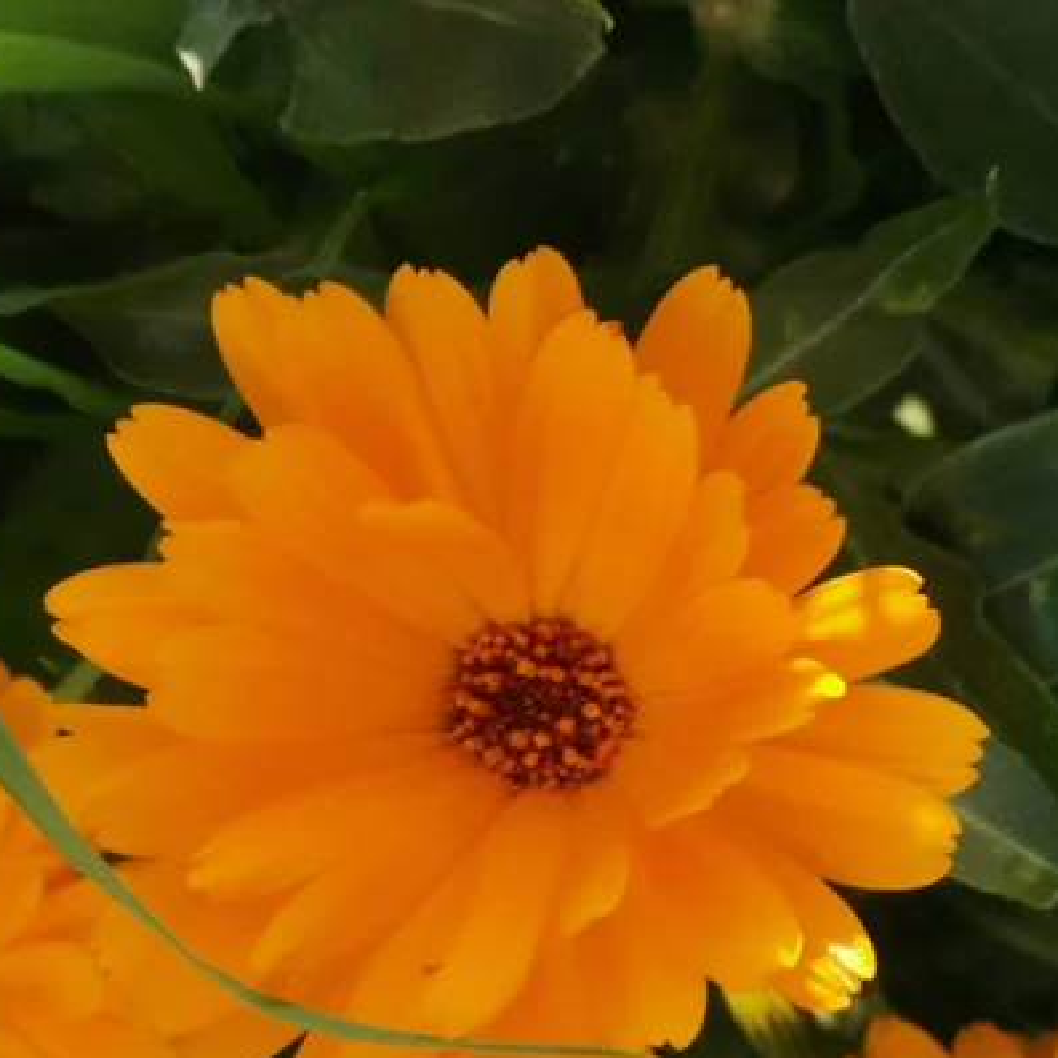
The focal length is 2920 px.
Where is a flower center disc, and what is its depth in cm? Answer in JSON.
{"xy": [539, 704], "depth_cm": 22.6}
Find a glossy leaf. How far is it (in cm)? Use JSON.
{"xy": [864, 302], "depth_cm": 23.5}
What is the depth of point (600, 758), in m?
0.224
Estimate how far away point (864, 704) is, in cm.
21.1
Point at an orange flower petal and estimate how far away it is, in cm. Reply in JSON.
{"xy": [699, 347], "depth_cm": 21.3}
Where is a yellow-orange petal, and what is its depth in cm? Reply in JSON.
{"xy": [566, 449], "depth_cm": 20.8}
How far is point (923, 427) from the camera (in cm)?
26.3
